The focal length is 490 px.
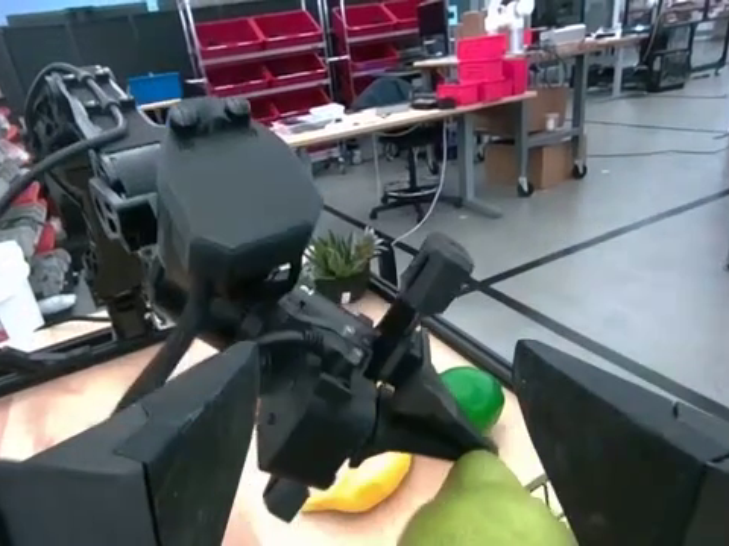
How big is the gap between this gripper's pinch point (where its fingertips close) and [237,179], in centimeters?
11.5

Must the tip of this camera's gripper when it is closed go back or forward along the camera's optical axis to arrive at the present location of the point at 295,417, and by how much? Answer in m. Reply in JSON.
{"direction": "forward", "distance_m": 0.093}

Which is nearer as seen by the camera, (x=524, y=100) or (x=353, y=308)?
(x=353, y=308)

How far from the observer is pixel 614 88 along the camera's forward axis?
6213mm

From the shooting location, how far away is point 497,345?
202.6 cm

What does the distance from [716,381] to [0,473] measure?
2.123 metres

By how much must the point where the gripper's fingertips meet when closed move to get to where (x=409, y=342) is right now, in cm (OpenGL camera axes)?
(1.8, -1.7, -14.8)

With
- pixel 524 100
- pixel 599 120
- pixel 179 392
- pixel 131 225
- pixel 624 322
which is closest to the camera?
pixel 179 392

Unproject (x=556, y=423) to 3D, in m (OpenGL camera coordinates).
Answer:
(0.034, -0.027, -0.090)

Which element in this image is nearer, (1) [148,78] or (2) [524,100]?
(2) [524,100]

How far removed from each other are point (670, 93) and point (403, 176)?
3996mm

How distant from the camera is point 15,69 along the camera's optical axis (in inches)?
139.17

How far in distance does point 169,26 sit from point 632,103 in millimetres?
4956

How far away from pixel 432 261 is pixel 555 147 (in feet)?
12.187

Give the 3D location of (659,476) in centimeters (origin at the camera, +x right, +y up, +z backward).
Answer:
(3.9, -2.7, -6.6)

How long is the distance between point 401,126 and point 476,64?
59.1 centimetres

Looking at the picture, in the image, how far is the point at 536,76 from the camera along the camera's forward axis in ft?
11.304

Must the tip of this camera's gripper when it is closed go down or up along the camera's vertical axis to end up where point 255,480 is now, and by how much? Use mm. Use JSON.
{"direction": "down", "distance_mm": 182}

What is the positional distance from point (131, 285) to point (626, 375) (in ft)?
5.704

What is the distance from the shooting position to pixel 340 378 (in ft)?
0.692

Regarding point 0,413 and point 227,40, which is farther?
point 227,40

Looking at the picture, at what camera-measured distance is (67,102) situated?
0.351m

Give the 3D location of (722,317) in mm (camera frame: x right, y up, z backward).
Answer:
(1450, -183, -2056)

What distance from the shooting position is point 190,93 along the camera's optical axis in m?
4.059

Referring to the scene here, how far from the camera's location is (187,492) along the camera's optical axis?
0.224 feet

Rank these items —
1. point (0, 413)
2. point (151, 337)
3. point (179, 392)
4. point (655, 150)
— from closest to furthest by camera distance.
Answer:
1. point (179, 392)
2. point (0, 413)
3. point (151, 337)
4. point (655, 150)

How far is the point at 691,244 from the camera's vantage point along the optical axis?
8.699 feet
